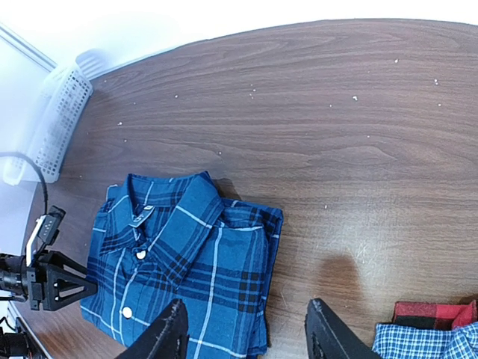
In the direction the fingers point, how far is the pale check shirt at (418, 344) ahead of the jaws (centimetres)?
1.1 centimetres
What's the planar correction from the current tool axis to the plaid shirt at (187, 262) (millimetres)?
Left by 59 millimetres, then down by 89 millimetres
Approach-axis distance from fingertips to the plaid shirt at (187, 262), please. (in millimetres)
127 millimetres
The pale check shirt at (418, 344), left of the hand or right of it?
Right
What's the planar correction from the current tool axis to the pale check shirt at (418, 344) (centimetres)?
Right by 14.0 centimetres, then down by 9.1 centimetres
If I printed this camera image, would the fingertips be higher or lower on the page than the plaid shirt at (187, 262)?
Lower
